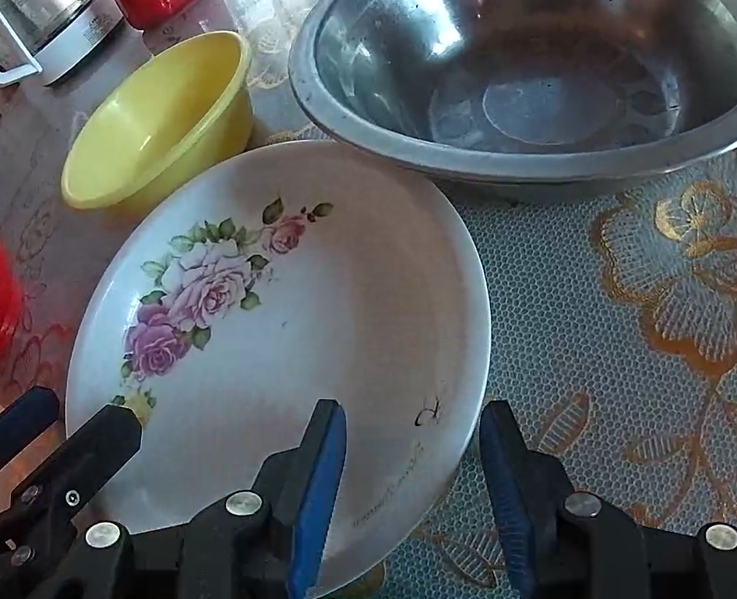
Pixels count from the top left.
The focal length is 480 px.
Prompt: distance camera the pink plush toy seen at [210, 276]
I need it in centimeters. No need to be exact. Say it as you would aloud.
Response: no pink plush toy in this image

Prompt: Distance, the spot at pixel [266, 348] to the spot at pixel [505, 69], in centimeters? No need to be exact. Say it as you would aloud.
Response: fifteen centimetres

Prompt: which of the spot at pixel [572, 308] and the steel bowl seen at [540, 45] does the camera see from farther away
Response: the steel bowl seen at [540, 45]

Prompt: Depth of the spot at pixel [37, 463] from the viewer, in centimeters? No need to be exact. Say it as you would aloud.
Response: eighteen centimetres

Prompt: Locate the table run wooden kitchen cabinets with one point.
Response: not found

